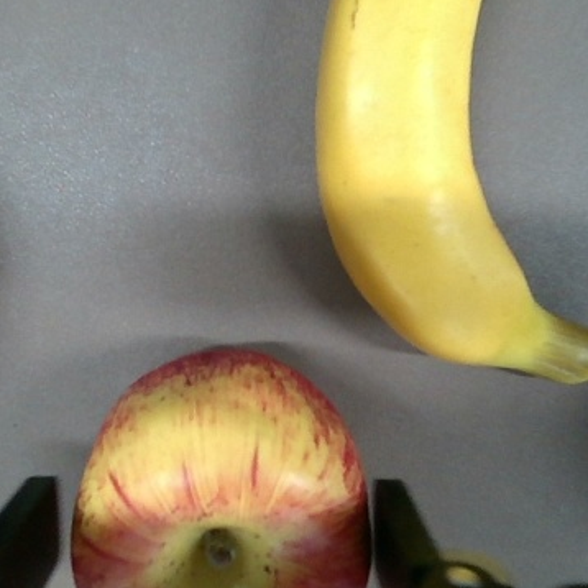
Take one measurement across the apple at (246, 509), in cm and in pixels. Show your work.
True size ≈ 6.1 cm
Opposite edges: (74, 509), (367, 509)
Apparent size = 367 - 74 = 293 px
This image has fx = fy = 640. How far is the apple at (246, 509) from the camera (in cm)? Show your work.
Depth = focal length × true size / apparent size = 640 × 6.1 / 293 = 13.3 cm
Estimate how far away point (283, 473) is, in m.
0.125
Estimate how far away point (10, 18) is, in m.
0.178
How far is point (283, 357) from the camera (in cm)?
19.0
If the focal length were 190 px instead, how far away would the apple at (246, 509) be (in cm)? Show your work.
Depth = focal length × true size / apparent size = 190 × 6.1 / 293 = 4.0 cm
